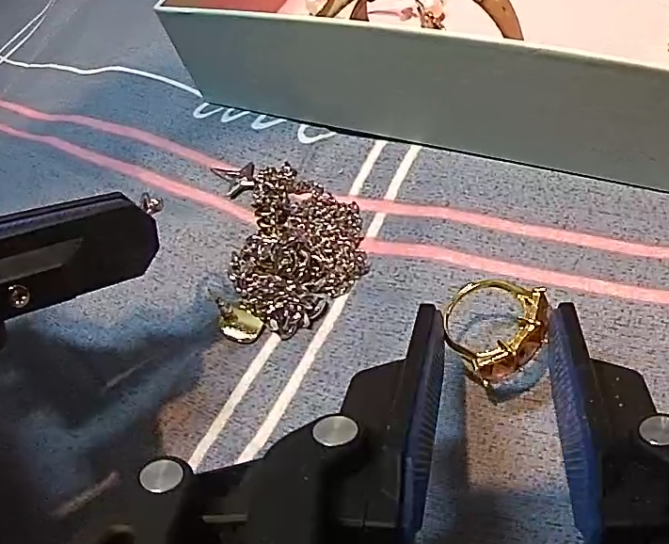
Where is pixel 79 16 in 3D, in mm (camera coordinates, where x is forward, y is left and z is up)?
(319, 172, 148)

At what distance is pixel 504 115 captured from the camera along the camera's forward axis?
0.15 metres

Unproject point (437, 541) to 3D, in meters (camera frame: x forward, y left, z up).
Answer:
(0.123, -0.020, -0.063)

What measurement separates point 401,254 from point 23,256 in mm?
103

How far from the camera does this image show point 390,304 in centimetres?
16.1

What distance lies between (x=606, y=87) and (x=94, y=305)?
0.17 meters

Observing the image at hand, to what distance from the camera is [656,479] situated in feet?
0.23

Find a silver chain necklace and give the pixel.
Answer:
(296,251)

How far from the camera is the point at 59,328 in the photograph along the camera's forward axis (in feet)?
0.61

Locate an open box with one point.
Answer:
(494, 109)

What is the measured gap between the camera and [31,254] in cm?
11.6

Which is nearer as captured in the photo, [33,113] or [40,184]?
[40,184]

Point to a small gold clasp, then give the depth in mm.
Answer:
(240,320), 173 mm

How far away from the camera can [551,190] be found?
0.16 m

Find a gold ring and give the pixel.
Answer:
[499, 331]

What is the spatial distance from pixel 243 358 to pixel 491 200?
0.09m

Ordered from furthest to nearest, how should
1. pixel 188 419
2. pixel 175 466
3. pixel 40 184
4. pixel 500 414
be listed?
pixel 40 184 > pixel 188 419 > pixel 500 414 > pixel 175 466

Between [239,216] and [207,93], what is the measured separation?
6.1 cm

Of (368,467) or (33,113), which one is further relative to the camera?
(33,113)

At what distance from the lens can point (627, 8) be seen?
18.9 cm

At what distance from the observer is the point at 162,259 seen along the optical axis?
0.632ft
